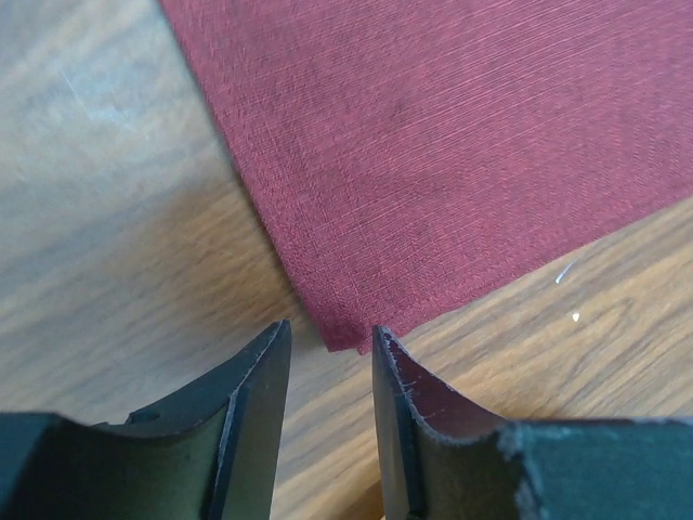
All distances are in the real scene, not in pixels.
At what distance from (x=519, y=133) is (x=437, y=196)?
0.126 ft

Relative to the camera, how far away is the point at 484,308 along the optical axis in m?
0.184

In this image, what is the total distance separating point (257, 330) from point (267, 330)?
0.075 feet

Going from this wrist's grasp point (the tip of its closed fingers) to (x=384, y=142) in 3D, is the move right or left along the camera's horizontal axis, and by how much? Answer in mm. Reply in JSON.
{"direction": "right", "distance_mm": 19}

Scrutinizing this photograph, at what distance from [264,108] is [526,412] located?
190mm

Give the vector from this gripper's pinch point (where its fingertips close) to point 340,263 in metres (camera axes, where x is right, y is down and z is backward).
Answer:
(0.003, -0.024, -0.005)

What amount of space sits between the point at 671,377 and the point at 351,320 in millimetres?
208

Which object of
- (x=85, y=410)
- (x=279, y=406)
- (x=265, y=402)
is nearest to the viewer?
(x=265, y=402)

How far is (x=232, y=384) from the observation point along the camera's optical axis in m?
0.090

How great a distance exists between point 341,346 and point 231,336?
0.042 meters

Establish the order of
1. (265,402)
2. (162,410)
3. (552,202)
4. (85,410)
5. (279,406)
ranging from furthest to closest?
(552,202), (85,410), (279,406), (265,402), (162,410)

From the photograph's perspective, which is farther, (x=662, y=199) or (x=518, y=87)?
(x=662, y=199)

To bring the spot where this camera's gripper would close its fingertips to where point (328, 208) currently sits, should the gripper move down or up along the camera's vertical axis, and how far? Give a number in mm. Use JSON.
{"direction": "up", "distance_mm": 43}

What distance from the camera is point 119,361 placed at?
0.473 feet

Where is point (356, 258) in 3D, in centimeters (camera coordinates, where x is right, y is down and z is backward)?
(0.1, -0.2, -15.4)

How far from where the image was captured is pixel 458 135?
0.490 ft

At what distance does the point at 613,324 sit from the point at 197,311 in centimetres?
19.8

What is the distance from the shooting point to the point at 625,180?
0.179m

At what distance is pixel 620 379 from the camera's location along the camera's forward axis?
229mm

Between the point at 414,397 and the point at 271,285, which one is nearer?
the point at 414,397

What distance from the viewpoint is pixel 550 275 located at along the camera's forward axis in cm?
18.9

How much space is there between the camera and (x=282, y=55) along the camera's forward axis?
0.124 m

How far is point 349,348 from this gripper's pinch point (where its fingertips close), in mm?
22

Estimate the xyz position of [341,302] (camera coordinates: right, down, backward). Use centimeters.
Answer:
(-0.4, 1.5, -15.9)

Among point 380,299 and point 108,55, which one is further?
point 380,299

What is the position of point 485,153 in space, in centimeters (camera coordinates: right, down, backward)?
(4.9, -4.1, -15.5)

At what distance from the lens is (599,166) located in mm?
173
